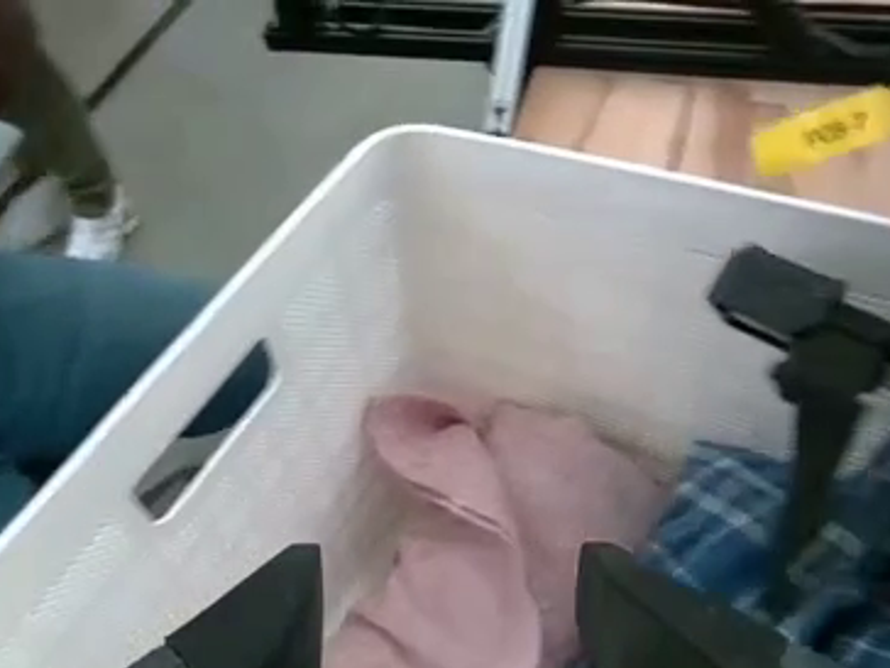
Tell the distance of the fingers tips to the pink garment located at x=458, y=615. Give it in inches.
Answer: The straight-line distance between the gripper tips and the pink garment located at x=458, y=615 is 8.9 in.
